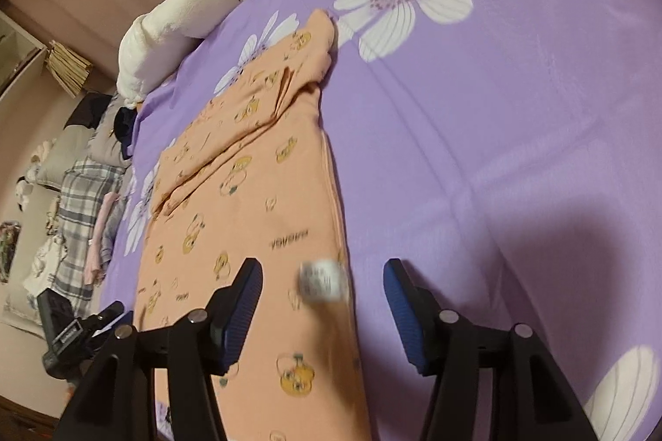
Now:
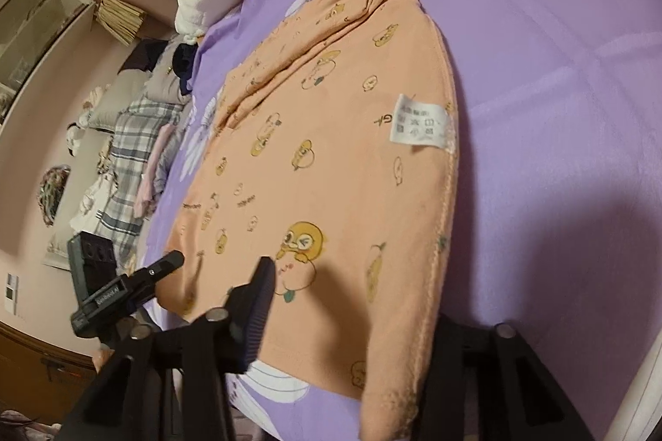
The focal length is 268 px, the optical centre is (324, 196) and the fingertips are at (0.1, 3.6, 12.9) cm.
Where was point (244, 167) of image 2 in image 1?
[178, 262]
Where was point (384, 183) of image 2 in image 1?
[283, 307]
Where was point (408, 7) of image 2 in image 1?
[306, 121]
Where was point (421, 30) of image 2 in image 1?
[314, 154]
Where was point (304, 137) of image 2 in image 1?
[222, 247]
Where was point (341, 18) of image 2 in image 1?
[253, 121]
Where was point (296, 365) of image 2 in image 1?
[236, 431]
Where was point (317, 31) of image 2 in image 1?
[233, 132]
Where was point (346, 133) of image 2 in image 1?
[252, 251]
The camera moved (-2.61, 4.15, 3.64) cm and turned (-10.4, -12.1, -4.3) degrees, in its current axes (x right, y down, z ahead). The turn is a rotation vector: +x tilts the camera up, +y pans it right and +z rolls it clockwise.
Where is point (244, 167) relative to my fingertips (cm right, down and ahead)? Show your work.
In image 1: (178, 262)
Lens distortion: too large to triangulate
Estimated depth ≈ 25.5 cm
Right of the camera ≈ -7.9 cm
Down from the camera ≈ -2.9 cm
Offset = (right, down, depth) - fingertips = (-7.9, -2.9, 25.5) - (0.1, 3.6, 12.9) = (-8.0, -6.5, 12.6) cm
Between the fingers? no
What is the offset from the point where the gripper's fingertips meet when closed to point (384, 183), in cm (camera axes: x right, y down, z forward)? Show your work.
In image 1: (283, 307)
Lens distortion: too large to triangulate
Estimated depth ≈ 12.2 cm
Right of the camera = (x - centre x) × depth / focal length = (384 - 324) × 12.2 / 268 = 2.7 cm
Down from the camera = (y - centre y) × depth / focal length = (183 - 196) × 12.2 / 268 = -0.6 cm
Offset = (right, down, depth) - fingertips = (2.7, -0.6, 12.2) - (0.1, 3.6, 12.9) = (2.6, -4.2, -0.7) cm
Between the fingers? no
